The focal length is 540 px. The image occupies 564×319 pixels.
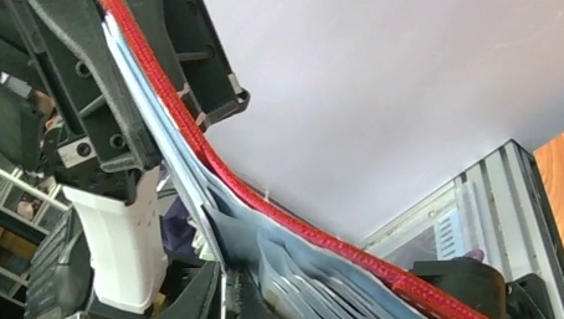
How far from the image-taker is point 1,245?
166.78 inches

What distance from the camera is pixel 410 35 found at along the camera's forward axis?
0.621 metres

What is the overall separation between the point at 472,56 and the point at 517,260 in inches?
9.10

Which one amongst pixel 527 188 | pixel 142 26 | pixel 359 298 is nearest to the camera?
pixel 359 298

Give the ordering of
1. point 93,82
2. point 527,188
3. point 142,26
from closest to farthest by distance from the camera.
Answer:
point 142,26, point 93,82, point 527,188

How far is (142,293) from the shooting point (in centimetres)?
46.5

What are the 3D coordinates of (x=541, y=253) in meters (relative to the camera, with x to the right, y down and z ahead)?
(0.260, 0.096, 0.547)

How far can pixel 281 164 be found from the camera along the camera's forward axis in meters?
0.761

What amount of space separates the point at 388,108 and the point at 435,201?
0.155 m

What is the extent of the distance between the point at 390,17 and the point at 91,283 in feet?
1.439

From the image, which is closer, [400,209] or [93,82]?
[93,82]

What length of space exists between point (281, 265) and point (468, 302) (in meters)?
0.316

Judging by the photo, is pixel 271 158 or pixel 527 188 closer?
pixel 527 188

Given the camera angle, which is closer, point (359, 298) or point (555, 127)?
point (359, 298)

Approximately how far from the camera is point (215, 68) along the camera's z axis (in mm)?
214

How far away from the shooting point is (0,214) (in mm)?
4066

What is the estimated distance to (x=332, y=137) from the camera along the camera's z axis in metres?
0.719

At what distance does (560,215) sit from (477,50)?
0.201 m

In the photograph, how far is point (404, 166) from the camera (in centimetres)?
73.6

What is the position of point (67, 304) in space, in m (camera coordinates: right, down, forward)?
(-0.234, 0.159, 0.558)

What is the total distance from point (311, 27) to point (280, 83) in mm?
82

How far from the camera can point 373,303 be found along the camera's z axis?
0.384 feet

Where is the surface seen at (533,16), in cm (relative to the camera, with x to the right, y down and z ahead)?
(26.2, -14.8, 59.1)
